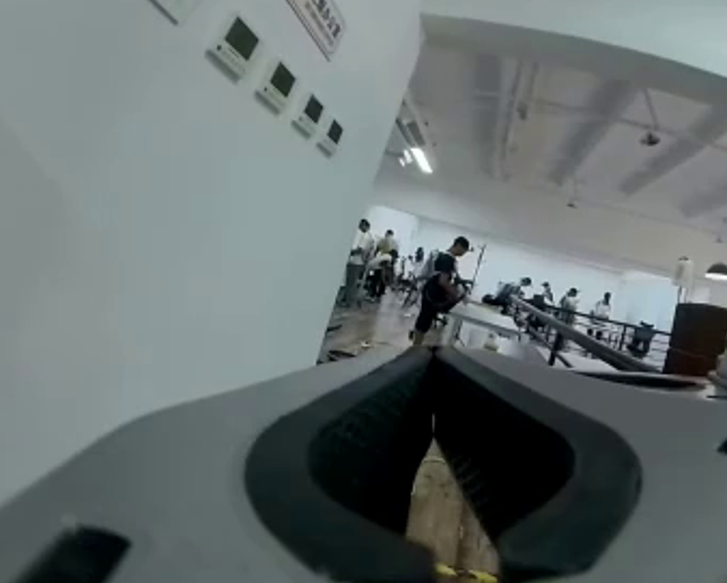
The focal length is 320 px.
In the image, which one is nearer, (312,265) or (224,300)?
(224,300)

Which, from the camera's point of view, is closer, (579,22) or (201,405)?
(201,405)

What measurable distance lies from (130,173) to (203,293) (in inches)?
11.25

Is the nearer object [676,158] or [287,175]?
[287,175]

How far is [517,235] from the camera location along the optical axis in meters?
4.08

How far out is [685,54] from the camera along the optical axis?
60.0 cm

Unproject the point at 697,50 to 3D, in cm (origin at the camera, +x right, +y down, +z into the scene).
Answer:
(122.7, -80.3, 57.1)

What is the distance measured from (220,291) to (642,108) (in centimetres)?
365.8

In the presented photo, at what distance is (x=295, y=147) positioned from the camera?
2.339ft

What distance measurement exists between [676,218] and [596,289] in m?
1.57

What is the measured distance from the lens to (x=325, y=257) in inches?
41.90

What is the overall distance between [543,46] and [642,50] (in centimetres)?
39.2

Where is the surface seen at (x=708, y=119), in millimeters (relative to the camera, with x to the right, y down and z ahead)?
(3296, -1411, 1725)

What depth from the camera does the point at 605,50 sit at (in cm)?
75.1

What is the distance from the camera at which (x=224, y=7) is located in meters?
0.38

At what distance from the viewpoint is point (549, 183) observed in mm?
3782

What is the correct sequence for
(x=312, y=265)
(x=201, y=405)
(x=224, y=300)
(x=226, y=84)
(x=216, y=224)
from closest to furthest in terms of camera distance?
(x=201, y=405) → (x=226, y=84) → (x=216, y=224) → (x=224, y=300) → (x=312, y=265)

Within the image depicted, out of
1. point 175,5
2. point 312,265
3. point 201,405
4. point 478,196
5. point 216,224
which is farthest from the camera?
point 478,196

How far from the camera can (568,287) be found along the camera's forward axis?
4286 mm

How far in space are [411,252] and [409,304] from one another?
0.77 metres

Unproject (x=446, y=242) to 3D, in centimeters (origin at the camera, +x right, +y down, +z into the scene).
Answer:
(119.7, -69.3, 460.6)

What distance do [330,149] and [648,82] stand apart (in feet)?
4.29

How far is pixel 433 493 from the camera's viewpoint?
5.857ft
